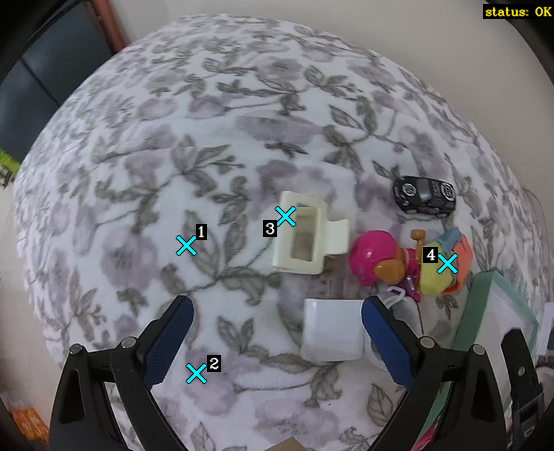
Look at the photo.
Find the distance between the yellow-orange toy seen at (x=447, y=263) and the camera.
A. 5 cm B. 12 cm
B
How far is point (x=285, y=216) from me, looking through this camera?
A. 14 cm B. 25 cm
A
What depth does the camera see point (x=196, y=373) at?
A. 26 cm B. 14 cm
B
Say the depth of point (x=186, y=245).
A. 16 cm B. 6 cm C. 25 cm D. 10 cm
A
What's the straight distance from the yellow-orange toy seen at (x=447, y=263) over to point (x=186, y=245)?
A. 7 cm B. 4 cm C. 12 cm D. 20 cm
D
